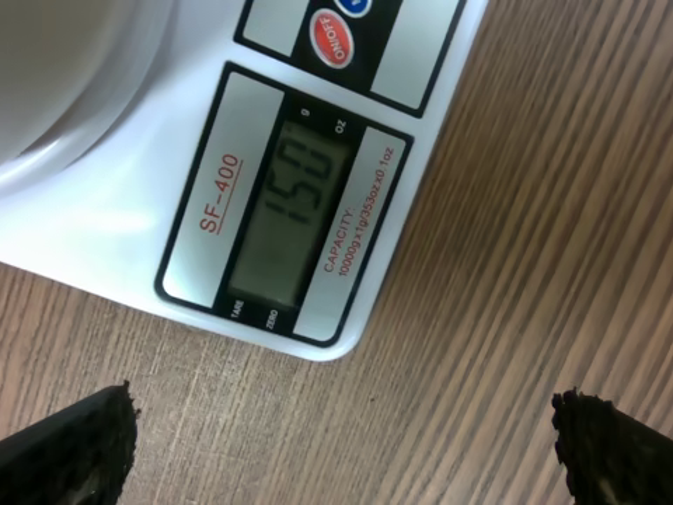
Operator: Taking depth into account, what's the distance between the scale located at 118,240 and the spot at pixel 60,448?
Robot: 6.5 centimetres
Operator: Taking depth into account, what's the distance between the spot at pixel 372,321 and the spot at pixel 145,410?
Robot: 8.4 centimetres
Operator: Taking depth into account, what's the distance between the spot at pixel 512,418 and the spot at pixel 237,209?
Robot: 11.9 centimetres
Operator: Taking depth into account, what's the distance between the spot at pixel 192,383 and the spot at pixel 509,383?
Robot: 11.0 centimetres
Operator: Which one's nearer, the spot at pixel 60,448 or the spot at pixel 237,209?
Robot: The spot at pixel 60,448
